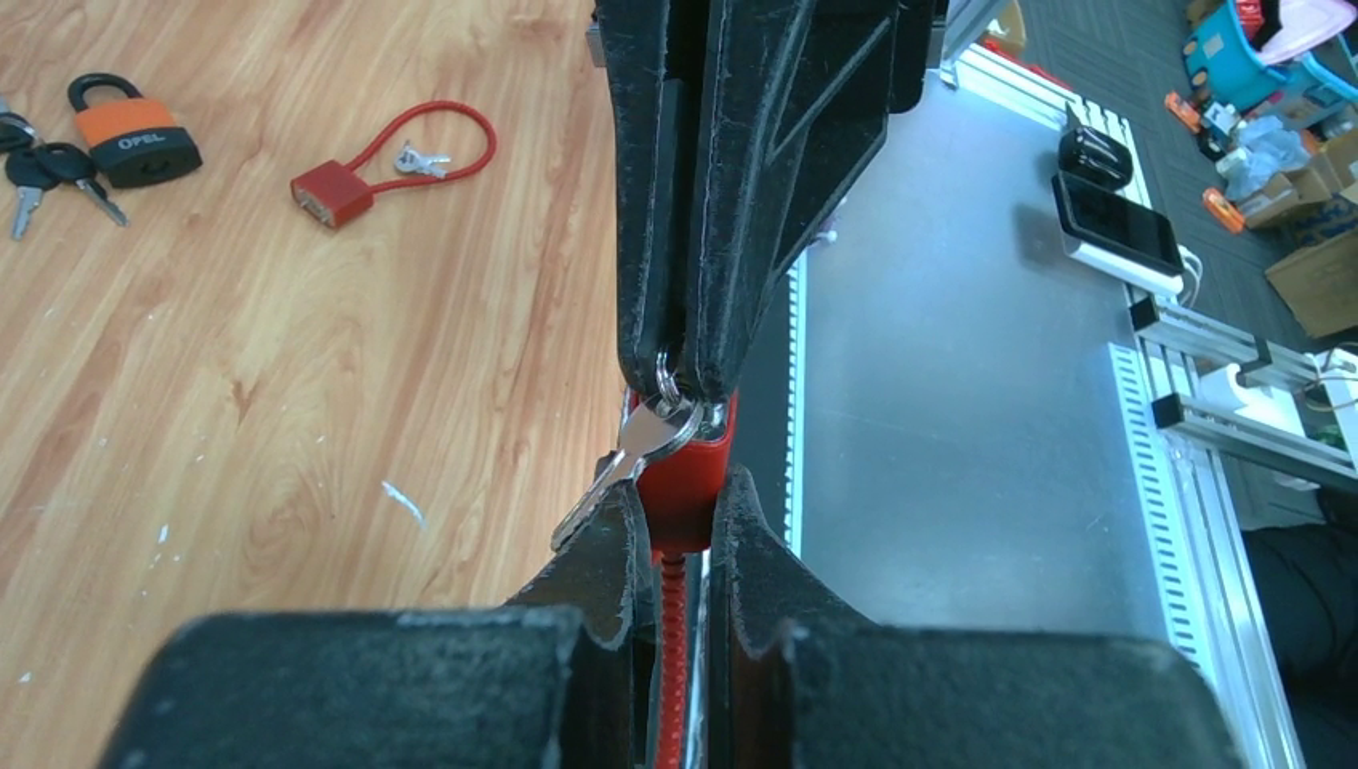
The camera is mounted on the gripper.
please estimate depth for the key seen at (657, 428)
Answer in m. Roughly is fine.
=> Approx. 0.12 m
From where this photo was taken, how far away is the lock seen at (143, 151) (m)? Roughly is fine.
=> Approx. 0.36 m
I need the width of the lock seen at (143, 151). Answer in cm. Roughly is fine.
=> Approx. 5 cm
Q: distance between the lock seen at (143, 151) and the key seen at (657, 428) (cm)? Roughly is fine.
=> Approx. 40 cm
